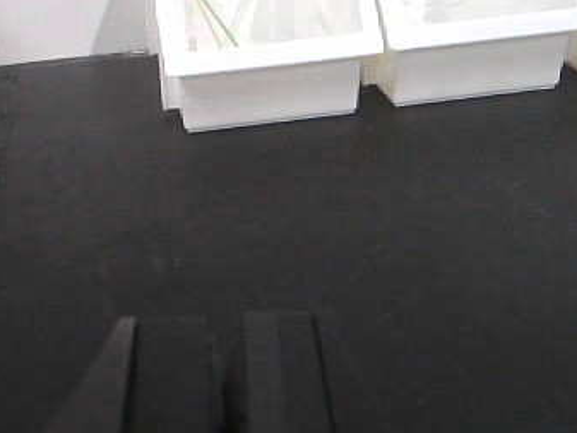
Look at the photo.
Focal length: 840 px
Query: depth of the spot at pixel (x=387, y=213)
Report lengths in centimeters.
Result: 50.2 centimeters.
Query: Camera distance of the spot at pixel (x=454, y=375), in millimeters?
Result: I'd estimate 379 millimeters.
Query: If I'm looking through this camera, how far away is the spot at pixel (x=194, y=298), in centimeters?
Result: It's about 43.2 centimeters away.
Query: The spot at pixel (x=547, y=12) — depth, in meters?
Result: Roughly 0.611 meters from the viewpoint.
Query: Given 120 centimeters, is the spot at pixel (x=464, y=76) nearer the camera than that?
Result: Yes
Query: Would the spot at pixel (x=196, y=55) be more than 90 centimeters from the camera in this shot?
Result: No
